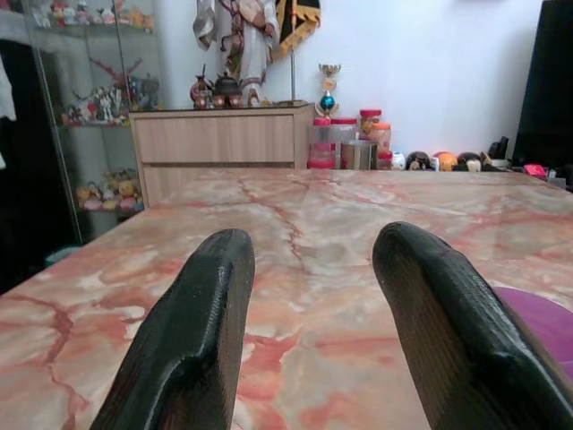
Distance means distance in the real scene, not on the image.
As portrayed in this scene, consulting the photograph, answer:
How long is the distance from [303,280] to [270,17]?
130.5 centimetres

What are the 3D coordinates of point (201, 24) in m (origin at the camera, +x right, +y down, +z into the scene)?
(-0.347, -0.752, 1.390)

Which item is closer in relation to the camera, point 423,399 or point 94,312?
point 423,399

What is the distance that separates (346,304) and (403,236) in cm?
31.7

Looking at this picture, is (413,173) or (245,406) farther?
(413,173)

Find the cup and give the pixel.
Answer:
(537, 317)

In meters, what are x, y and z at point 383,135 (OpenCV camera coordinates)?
(0.392, -0.351, 1.538)

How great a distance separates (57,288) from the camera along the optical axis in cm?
44.1

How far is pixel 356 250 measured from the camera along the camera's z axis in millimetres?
521

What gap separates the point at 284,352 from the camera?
0.324m

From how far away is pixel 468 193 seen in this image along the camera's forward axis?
817 millimetres

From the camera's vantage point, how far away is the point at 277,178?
96.6 cm

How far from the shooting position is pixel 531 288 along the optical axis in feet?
1.366

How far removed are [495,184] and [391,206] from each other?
0.351 m

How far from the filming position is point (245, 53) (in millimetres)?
1404

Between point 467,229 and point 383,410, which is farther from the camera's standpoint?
point 467,229

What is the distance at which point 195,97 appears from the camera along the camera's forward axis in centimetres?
125.7

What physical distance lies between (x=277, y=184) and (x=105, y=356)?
0.634 m
